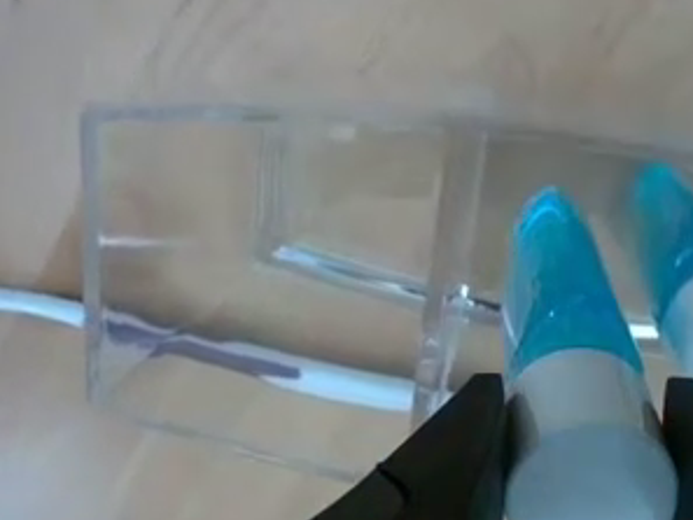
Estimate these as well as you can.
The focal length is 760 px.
| the surface at [633, 68] vs the surface at [682, 381] nearer | The surface at [682, 381] |
| the surface at [675, 290] depth from viewpoint | 12.2 centimetres |
| the surface at [680, 490] observed depth | 8.4 centimetres |
| nearer item, the surface at [302, 225] vs the surface at [661, 10] | The surface at [661, 10] |
| the surface at [108, 187] distance to camera | 21.7 centimetres |
| estimated 3D distance, the surface at [680, 490] to the surface at [633, 68] | 12.4 centimetres |
| the surface at [675, 290]–the surface at [302, 225] distance | 11.0 centimetres |
